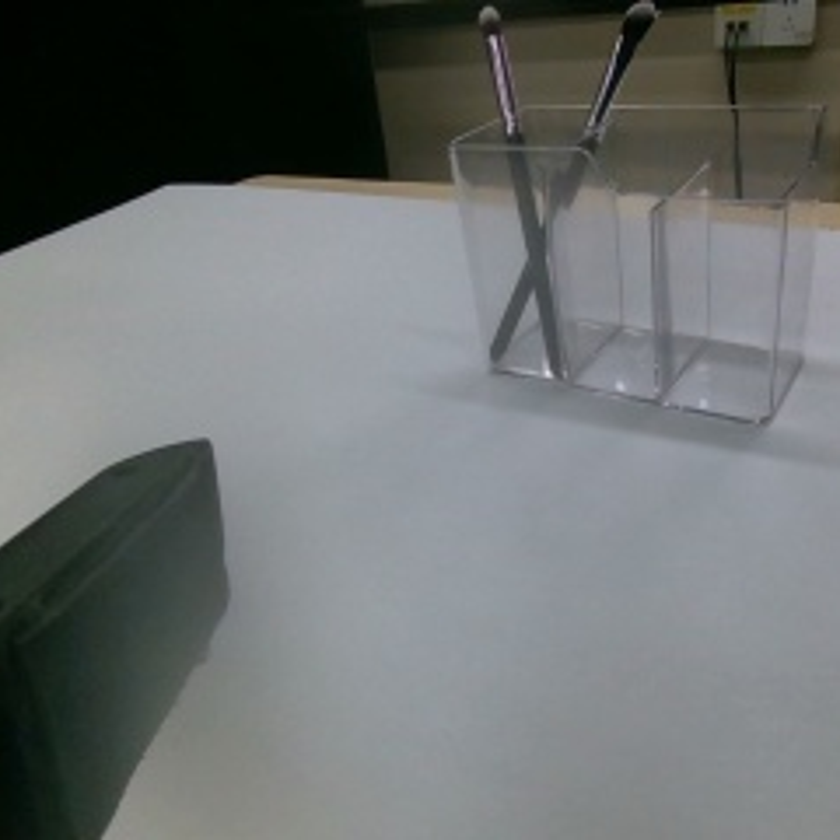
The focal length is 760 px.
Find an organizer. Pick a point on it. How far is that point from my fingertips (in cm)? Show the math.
Where the fingertips would meet: at (566, 462), depth ≈ 11.2 cm
Organizer: at (638, 232), depth ≈ 26.6 cm
Forward = object depth - fingertip depth = 26.6 - 11.2 = 15.4 cm
Right of the fingertips ≈ 3.7 cm
Down from the fingertips ≈ -7.1 cm
Distance = √(forward² + right² + down²) = √(15.4² + 3.7² + (-7.1)²) = 17.4 cm
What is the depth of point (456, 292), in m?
0.420
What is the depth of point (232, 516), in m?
0.280
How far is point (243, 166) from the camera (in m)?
1.285
